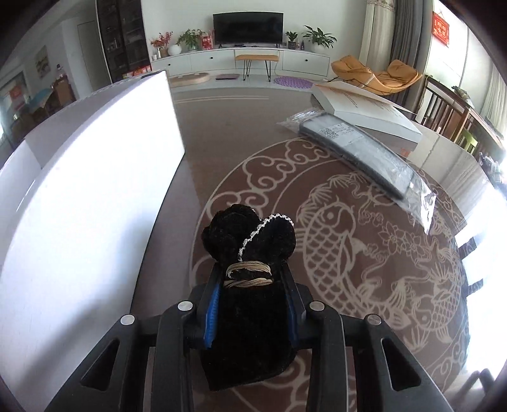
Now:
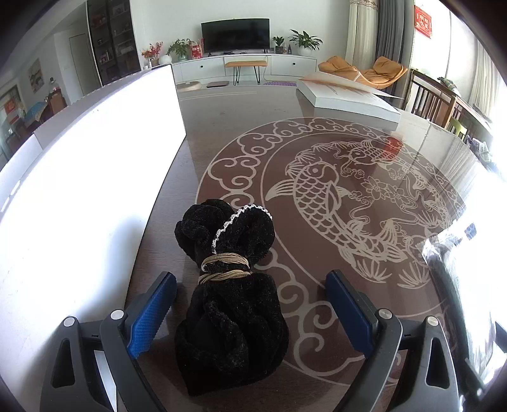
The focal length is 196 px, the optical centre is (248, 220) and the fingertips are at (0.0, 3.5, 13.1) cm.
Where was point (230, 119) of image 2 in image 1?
[236, 133]
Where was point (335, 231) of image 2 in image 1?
[343, 298]
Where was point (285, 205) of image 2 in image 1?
[294, 265]
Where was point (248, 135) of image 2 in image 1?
[256, 158]
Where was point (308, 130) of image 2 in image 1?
[324, 155]
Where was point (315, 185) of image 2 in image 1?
[328, 237]
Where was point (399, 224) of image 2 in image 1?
[410, 284]
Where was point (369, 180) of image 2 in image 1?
[387, 228]
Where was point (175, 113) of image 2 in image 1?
[172, 129]
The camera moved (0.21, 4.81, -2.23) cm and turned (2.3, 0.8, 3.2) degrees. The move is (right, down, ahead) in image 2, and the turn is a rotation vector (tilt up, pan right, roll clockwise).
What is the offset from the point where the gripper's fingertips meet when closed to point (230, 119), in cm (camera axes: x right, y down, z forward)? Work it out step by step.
Same point in image 1: (236, 133)
Lens distortion: too large to triangulate
Depth by eye ~ 25.8 cm
Right of the camera ~ -2.7 cm
Down from the camera ~ -14.8 cm
Offset = (right, down, depth) - fingertips = (-2.7, -14.8, 25.8) - (0.0, 3.5, 13.1) = (-2.7, -18.3, 12.7) cm
Is that point where the fingertips would close? no
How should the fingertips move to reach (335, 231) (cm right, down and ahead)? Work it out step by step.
Same point in image 1: (343, 298)
Lens distortion: too large to triangulate
Depth by eye ~ 14.0 cm
Right of the camera ~ 6.7 cm
Down from the camera ~ 0.8 cm
Offset = (right, down, depth) - fingertips = (6.7, 0.8, 14.0) - (0.0, 3.5, 13.1) = (6.7, -2.7, 0.9) cm
Is that point where the fingertips would close? no
